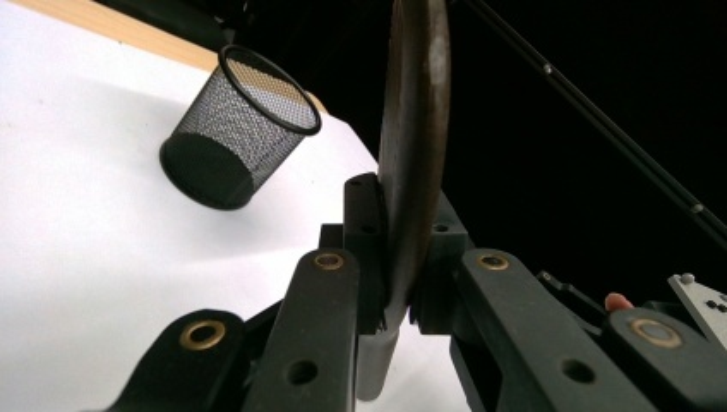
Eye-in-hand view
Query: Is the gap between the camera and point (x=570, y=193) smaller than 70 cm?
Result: No.
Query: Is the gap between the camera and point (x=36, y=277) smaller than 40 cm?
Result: Yes.
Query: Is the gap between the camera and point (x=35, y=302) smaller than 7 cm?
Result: No.
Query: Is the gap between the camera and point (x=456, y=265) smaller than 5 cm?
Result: No.
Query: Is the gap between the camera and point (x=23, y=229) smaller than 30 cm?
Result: Yes.
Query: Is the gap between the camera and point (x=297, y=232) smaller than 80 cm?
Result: Yes.
